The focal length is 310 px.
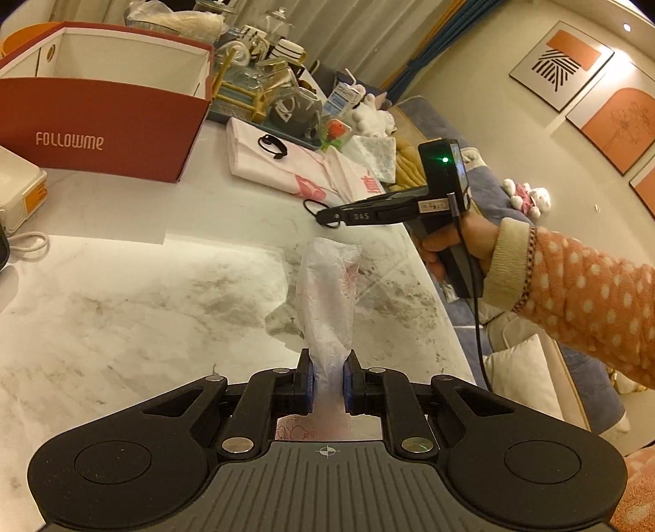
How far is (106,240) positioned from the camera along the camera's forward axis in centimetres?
21.6

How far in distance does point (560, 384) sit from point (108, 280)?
4.468 ft

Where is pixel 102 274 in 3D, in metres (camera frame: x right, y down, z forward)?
(-0.182, -0.008, 0.200)

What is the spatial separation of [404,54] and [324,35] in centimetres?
65.1

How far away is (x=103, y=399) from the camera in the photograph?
0.509ft

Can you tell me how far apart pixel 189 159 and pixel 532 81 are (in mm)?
2115

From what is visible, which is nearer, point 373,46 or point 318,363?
point 318,363

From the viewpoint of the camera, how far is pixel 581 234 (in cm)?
115.1

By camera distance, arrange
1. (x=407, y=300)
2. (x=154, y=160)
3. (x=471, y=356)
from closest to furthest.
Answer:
(x=154, y=160)
(x=407, y=300)
(x=471, y=356)

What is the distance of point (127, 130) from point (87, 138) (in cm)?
4.5

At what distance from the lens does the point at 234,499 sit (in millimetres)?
43

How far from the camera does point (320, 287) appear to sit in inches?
5.36

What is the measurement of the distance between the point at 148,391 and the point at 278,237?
221mm

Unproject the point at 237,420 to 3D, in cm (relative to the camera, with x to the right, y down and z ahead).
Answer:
(-2.2, 3.4, 6.9)

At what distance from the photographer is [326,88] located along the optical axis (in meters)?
1.673

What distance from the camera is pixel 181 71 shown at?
1.172 ft

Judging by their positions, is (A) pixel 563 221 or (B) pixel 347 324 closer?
(B) pixel 347 324

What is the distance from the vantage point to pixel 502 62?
1454mm

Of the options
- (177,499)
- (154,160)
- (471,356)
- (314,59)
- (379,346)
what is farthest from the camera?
(314,59)

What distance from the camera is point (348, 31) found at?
158.1cm

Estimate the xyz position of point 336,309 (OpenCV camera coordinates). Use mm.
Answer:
(4, 11, 134)

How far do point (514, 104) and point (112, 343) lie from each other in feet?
7.171

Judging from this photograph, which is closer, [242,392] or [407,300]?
[242,392]
